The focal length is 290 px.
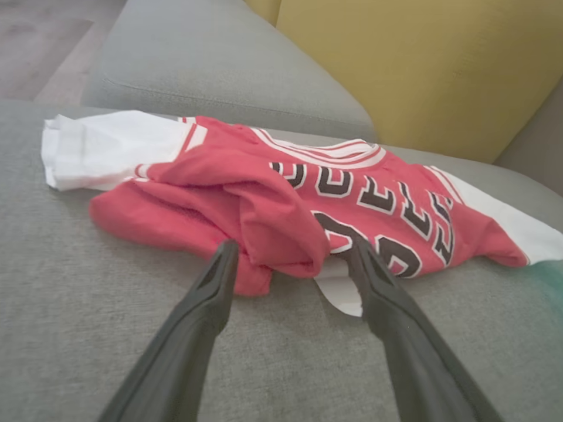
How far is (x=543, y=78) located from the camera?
1.831 feet

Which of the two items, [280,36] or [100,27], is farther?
[100,27]

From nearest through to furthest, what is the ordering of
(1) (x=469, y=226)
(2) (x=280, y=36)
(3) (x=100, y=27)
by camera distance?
(1) (x=469, y=226) < (2) (x=280, y=36) < (3) (x=100, y=27)

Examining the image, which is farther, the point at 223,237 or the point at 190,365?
the point at 223,237

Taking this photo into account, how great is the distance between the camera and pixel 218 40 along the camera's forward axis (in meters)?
0.63

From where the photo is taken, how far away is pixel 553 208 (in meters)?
0.41

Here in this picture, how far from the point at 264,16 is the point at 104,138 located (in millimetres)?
1574

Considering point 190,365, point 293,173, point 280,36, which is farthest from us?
point 280,36

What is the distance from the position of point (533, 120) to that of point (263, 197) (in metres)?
0.81

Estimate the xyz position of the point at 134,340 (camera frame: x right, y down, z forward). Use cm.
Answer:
(-6.4, 5.7, 12.4)

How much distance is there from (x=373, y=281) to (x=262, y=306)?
8.3 cm

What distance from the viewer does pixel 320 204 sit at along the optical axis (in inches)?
6.89

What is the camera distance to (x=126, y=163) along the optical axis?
7.56 inches

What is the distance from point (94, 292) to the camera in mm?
136

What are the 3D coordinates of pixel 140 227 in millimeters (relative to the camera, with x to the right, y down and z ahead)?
(-71, 8, 148)

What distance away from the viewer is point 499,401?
0.14 metres

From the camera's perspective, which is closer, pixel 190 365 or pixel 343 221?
pixel 190 365

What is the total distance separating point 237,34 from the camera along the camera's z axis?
71.6 cm

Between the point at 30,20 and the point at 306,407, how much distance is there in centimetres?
222.1

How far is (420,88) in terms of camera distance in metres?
0.58

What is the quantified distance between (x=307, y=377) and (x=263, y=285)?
4.8cm

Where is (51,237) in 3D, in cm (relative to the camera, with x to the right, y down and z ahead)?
(-12.1, 1.4, 15.2)

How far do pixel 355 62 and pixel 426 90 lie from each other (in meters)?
0.27
